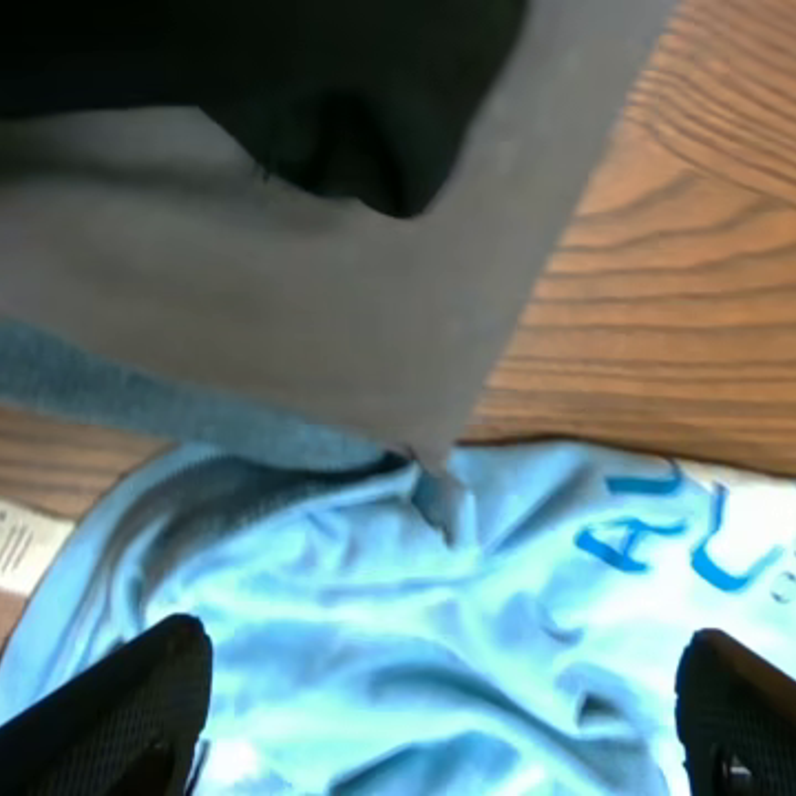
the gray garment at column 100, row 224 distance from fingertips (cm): 8.1
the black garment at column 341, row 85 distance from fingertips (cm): 7.4
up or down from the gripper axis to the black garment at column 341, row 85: up
